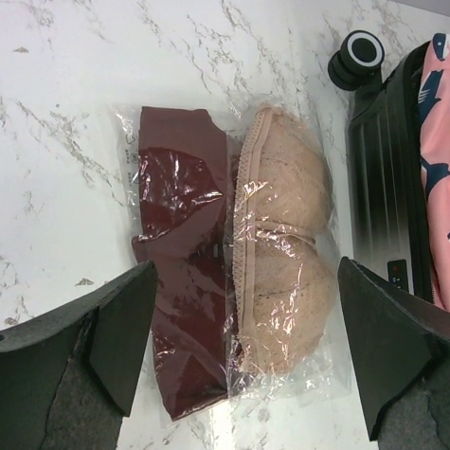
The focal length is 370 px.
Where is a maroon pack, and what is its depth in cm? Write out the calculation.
Position in the image: (180, 279)
Edge pixels: (182, 417), (184, 110)
Size in the image = √((184 − 182)² + (417 − 110)²) = 307 px
Real size ≈ 28.0 cm
Depth = focal length × real size ÷ size in the image = 370 × 28.0 ÷ 307 = 33.7 cm
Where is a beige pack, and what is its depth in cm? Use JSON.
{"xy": [283, 270], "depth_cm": 34.2}
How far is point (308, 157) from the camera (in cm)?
37.8
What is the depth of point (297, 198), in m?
0.364
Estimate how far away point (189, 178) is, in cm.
34.5
